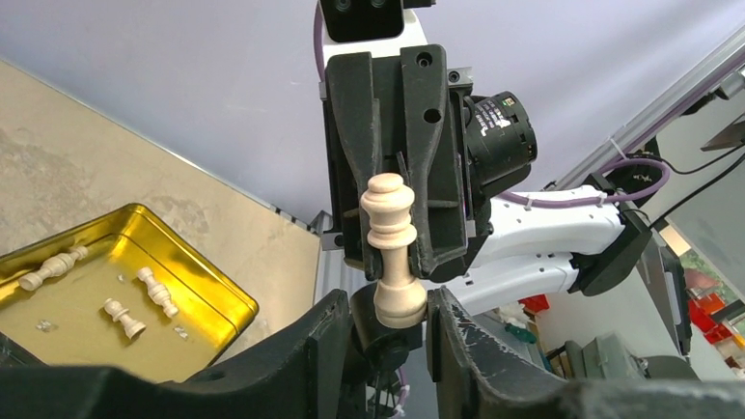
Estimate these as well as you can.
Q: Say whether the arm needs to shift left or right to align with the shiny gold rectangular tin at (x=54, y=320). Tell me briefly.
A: Going by the photo, left.
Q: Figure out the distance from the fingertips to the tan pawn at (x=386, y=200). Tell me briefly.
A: I'd put it at 46 mm.
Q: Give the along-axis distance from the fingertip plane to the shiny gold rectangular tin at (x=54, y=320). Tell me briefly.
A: 94 mm forward.
